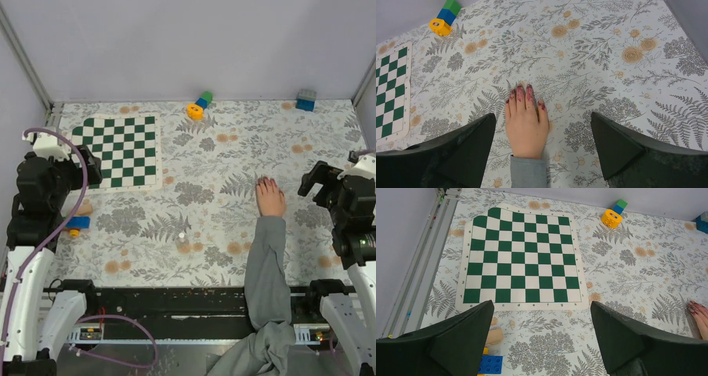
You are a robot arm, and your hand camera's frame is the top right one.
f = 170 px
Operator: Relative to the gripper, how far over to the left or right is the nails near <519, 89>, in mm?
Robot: left 54 mm
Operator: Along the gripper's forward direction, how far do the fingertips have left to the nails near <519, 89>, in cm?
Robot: about 17.5 cm
